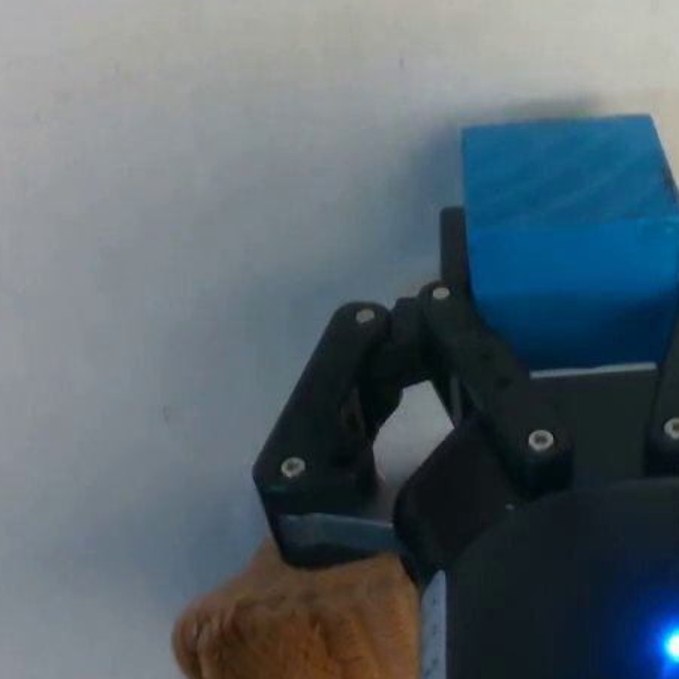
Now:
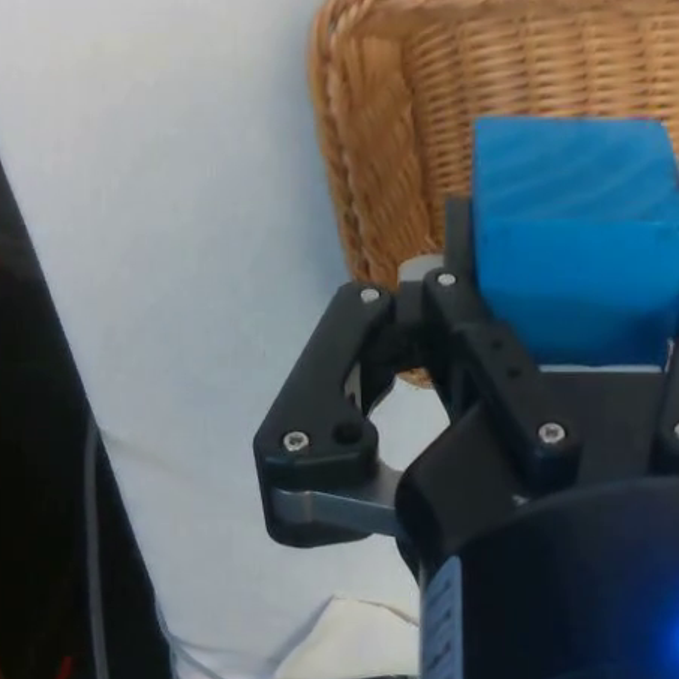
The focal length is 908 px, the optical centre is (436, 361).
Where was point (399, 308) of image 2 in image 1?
moved
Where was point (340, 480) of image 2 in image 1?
moved
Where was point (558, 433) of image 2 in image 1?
moved
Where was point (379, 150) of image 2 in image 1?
[272, 674]
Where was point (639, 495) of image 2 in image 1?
on the gripper
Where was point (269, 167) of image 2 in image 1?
[164, 642]
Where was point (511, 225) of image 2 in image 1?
moved
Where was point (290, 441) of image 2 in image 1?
moved
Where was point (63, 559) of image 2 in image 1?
out of view
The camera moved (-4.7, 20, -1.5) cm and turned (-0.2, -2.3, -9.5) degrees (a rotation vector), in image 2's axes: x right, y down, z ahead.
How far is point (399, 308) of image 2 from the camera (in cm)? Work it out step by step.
Match in image 1: it moved, so can't triangulate
Depth by eye ≈ 19.1 cm
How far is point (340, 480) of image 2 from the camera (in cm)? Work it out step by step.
Match in image 1: it moved, so can't triangulate
Depth by eye ≈ 15.1 cm
